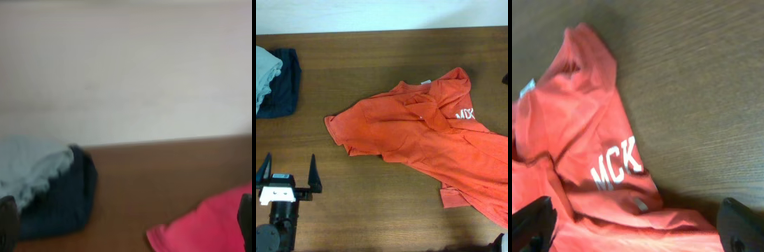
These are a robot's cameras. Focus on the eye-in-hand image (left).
The T-shirt at (212, 217) is the target. How far do I shift sideways and vertically to align, in centimetres? Round it. Leave out the unit. Positive means right and up.
+13, -21
what's the forward distance to the T-shirt at (212, 217) from the fingertips along the gripper's pointing direction
(in centimetres) Round it. Leave out the unit.
18
